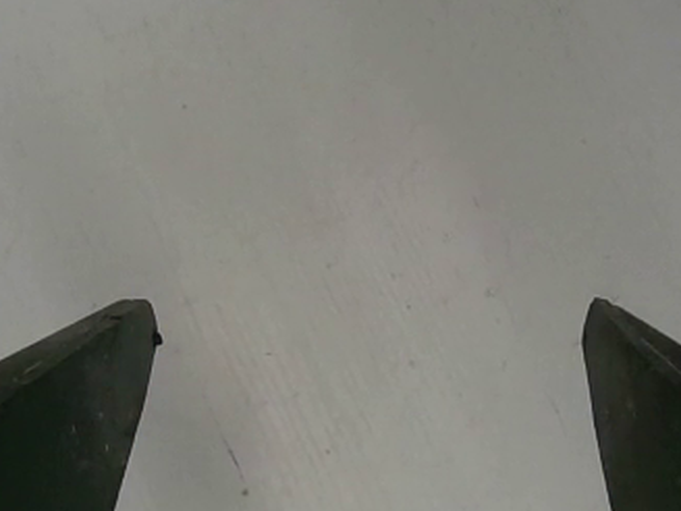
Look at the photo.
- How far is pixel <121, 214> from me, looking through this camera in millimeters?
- Around 319mm.
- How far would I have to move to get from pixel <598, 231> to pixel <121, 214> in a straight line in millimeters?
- Around 213mm.
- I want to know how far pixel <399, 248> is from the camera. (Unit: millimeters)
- Around 347mm.
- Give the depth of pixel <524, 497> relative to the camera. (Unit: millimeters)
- Around 340mm.
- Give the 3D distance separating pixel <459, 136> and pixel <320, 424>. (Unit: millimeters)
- Around 141mm.
